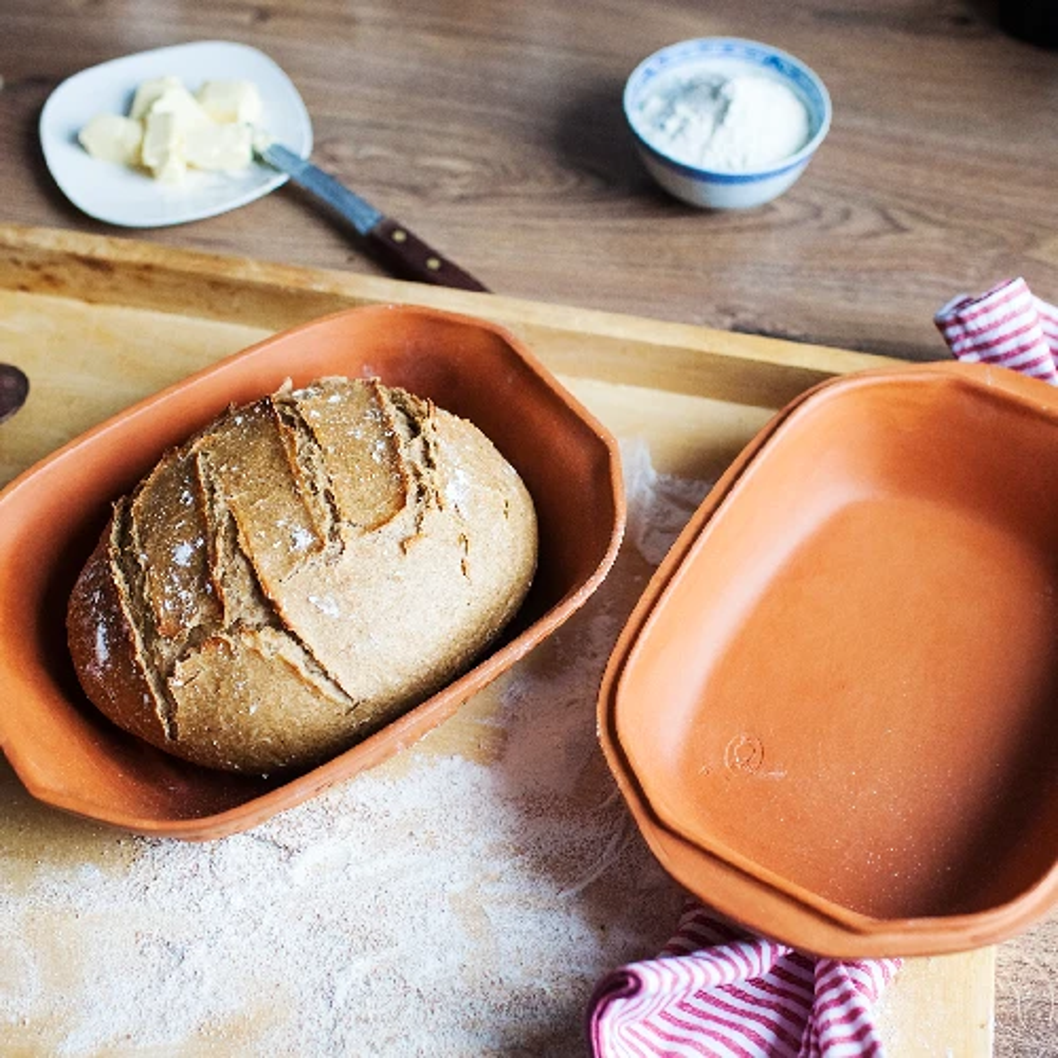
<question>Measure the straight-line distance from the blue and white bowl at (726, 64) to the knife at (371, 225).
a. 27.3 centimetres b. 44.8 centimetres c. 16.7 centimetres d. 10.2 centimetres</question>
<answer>a. 27.3 centimetres</answer>
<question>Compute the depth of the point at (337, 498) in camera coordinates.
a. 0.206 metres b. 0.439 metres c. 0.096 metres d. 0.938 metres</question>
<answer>d. 0.938 metres</answer>
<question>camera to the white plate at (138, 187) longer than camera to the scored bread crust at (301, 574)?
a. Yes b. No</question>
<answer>a. Yes</answer>
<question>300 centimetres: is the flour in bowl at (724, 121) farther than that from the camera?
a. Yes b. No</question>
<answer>b. No</answer>
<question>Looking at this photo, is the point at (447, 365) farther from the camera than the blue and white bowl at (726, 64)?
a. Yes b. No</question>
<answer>b. No</answer>
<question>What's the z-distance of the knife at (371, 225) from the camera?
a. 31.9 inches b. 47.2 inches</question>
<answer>b. 47.2 inches</answer>
